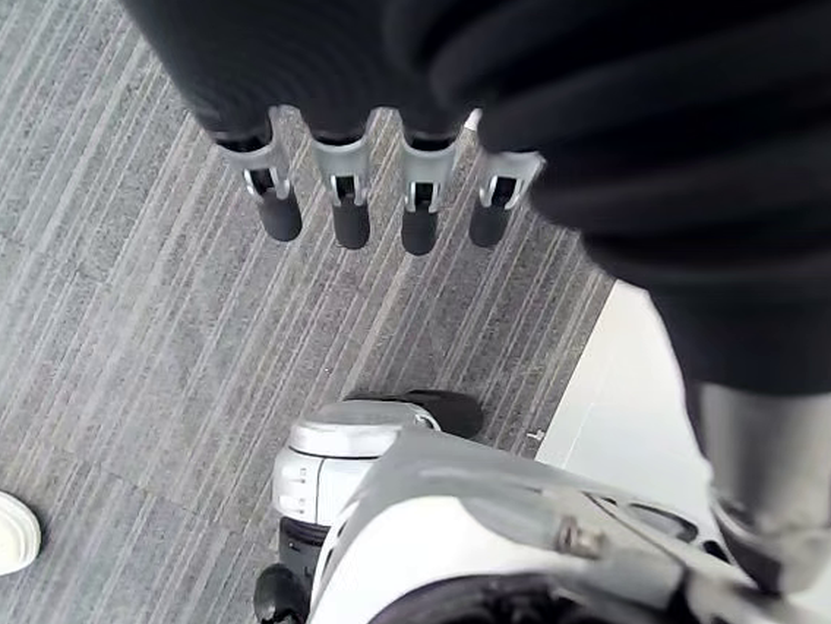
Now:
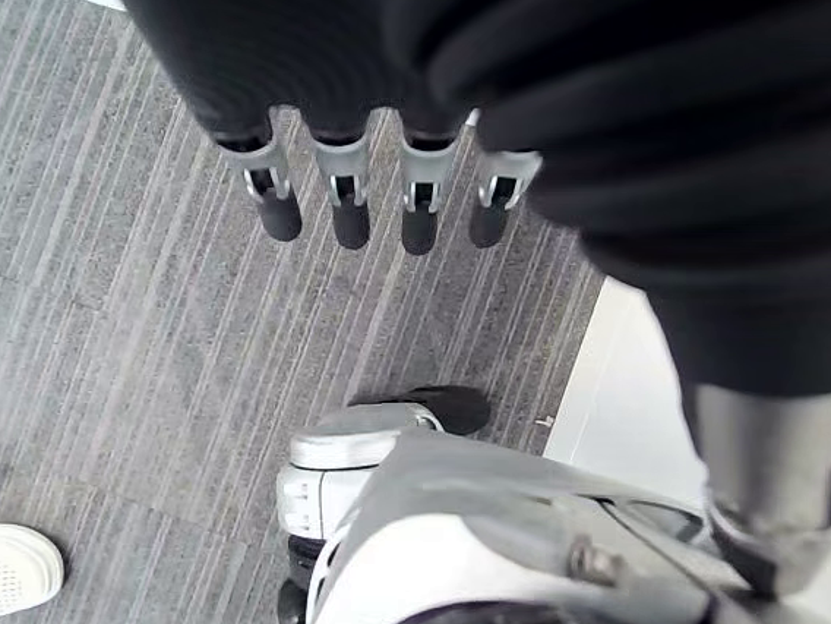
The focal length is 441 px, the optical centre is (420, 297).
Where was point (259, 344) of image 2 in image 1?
[261, 332]
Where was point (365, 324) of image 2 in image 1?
[368, 322]
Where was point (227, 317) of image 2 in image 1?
[231, 301]
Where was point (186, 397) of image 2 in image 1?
[182, 378]
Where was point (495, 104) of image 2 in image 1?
on the gripper
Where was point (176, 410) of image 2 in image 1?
[171, 390]
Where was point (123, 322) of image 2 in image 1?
[126, 297]
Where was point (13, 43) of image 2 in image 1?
[42, 6]
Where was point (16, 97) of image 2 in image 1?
[40, 60]
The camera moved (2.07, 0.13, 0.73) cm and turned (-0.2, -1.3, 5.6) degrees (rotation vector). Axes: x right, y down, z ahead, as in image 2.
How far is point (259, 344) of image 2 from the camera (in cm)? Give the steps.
Match in image 1: (261, 332)
Lens distortion: small
With the camera's turn undone = (261, 332) rotated by (0.2, 1.3, -5.6) degrees = (276, 345)
Shift in x = 276 - 259 = 17 px
Pixels from centre = 276 - 420 = -144 px
Depth = (focal length * move right - pixels from centre * move ahead) / shift = (441 * 2.07 - (-144) * 0.73) / 17 = (912.87 - (-105.12)) / 17 = 1017.99 / 17 = 59.9 cm
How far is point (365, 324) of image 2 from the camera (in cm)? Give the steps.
Match in image 1: (368, 322)
Lens distortion: small
With the camera's turn undone = (368, 322) rotated by (0.2, 1.3, -5.6) degrees = (381, 325)
Shift in x = 381 - 365 = 16 px
Pixels from centre = 381 - 420 = -39 px
Depth = (focal length * move right - pixels from centre * move ahead) / shift = (441 * 2.07 - (-39) * 0.73) / 16 = (912.87 - (-28.47)) / 16 = 941.34 / 16 = 58.8 cm
